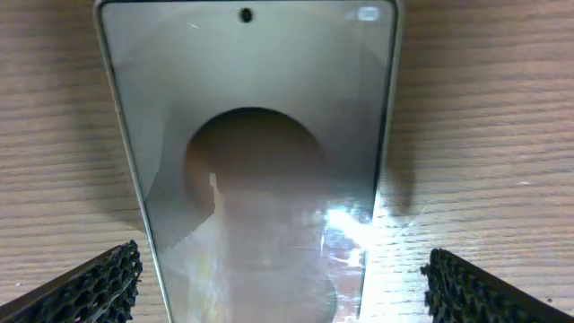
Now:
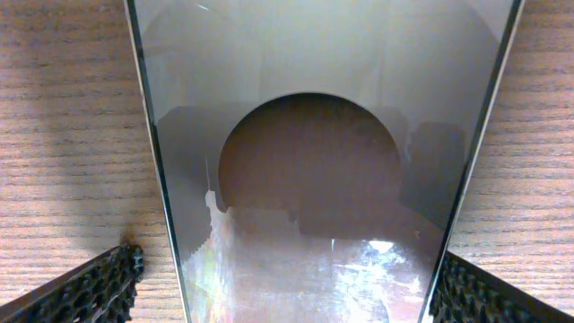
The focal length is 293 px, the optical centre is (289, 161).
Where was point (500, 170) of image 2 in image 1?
[417, 160]
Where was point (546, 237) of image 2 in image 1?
[460, 213]
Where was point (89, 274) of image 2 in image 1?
on the gripper
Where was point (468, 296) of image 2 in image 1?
on the gripper
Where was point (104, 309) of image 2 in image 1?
on the gripper
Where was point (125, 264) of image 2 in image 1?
on the gripper
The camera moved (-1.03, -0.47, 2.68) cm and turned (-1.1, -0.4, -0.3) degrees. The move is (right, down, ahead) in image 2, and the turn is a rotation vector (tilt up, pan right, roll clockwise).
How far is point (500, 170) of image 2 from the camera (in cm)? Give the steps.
Match in image 1: (417, 160)
Lens distortion: small
With the camera's turn undone = (417, 160) rotated by (1.1, 0.4, 0.3) degrees = (419, 155)
Shift in x = 419 - 500 = -81 px
Pixels from centre = 419 - 289 = 130 px
Depth = (focal length * move right - pixels from centre * move ahead) / shift = (293 * (-1.03) - 130 * 2.68) / (-81) = (-301.79 - 348.4) / (-81) = -650.19 / (-81) = 8.0 cm
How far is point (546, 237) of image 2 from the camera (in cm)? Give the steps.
Match in image 1: (460, 213)
Lens distortion: small
With the camera's turn undone = (460, 213) rotated by (1.1, 0.4, 0.3) degrees = (462, 208)
Shift in x = 462 - 546 = -84 px
Pixels from centre = 462 - 289 = 173 px
Depth = (focal length * move right - pixels from centre * move ahead) / shift = (293 * (-1.03) - 173 * 2.68) / (-84) = (-301.79 - 463.64) / (-84) = -765.43 / (-84) = 9.1 cm
